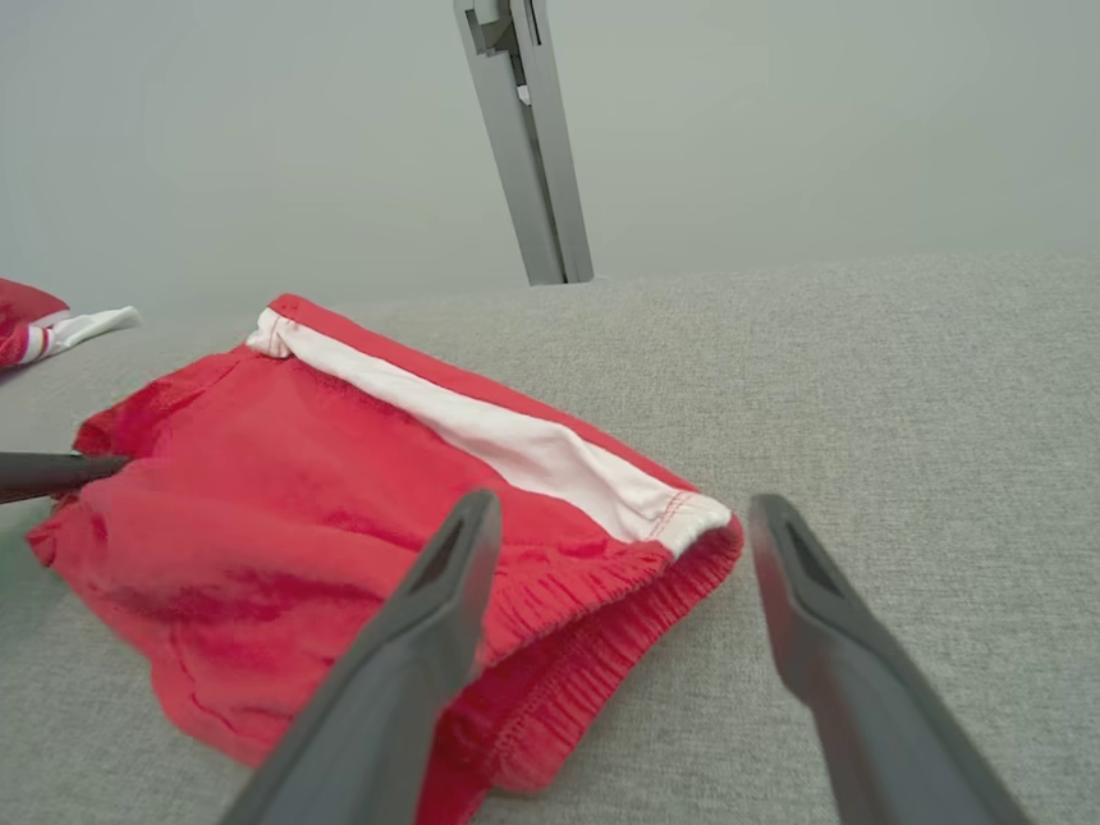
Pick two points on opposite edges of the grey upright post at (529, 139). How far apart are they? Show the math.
Actual span ≈ 7.8 cm
Edge pixels: (491, 146), (567, 133)
Span in pixels = sqrt((567 - 491)^2 + (146 - 133)^2) = 77 px
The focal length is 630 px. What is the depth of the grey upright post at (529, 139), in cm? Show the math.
Distance from the camera = focal length * actual span / span in pixels = 630 * 7.8 / 77 = 63.8 cm
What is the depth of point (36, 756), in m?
0.194
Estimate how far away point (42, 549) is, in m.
0.258
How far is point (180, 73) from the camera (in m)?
0.622
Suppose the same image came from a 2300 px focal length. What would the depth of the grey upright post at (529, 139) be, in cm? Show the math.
Distance from the camera = focal length * actual span / span in pixels = 2300 * 7.8 / 77 = 233.0 cm
